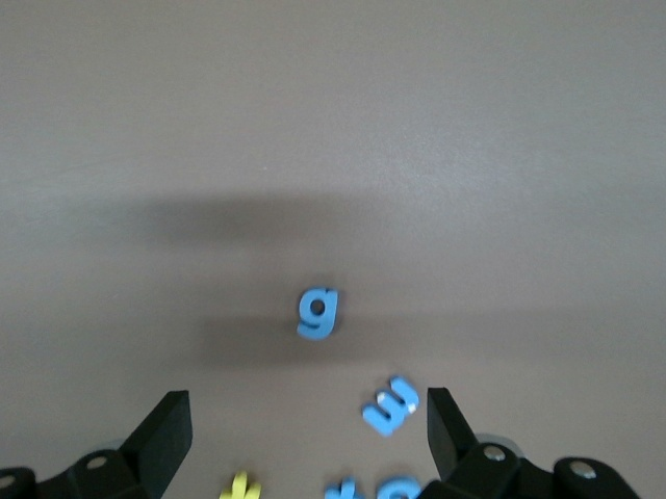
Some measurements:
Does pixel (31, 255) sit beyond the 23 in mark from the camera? no
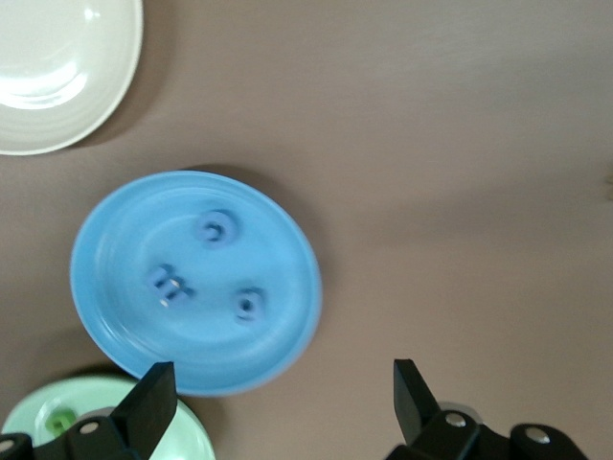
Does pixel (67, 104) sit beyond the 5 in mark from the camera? yes
